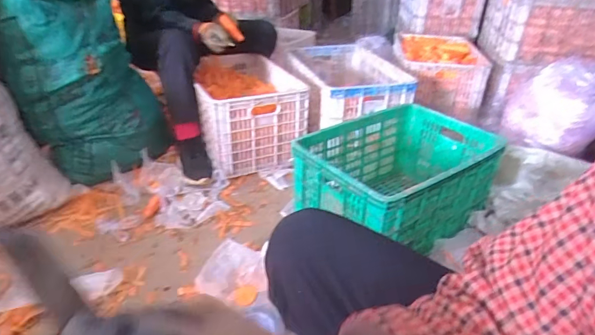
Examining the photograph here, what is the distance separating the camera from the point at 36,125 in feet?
3.846

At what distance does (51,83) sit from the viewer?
3.725 feet

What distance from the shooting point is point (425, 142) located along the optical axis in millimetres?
1315

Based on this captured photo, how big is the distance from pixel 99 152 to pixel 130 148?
9.0 centimetres

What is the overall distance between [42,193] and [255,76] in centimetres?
92.2

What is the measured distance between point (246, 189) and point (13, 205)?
0.625m

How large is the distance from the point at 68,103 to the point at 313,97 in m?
0.733

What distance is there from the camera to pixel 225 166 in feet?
4.383

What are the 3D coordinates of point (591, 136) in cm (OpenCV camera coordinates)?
(86.2, -9.1, 116.8)

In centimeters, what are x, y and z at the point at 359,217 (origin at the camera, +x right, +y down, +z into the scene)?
(14.0, 11.2, 90.4)

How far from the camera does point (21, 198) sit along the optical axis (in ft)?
3.559

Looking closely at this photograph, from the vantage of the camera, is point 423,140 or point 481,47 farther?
point 481,47

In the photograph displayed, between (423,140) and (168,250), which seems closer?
(168,250)

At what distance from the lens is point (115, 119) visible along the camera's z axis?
125.8 cm

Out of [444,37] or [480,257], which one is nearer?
[480,257]

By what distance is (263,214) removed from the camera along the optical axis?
1.192 meters

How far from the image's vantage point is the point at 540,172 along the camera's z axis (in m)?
1.165

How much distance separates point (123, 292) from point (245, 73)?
3.427 feet

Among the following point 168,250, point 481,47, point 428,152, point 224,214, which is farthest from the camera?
point 481,47

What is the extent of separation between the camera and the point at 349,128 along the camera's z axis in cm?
115.9

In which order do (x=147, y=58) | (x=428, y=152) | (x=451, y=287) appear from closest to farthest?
(x=451, y=287)
(x=428, y=152)
(x=147, y=58)

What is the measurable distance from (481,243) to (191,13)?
4.912 feet

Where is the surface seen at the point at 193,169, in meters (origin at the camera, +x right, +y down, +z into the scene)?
(-0.347, 0.006, 1.360)
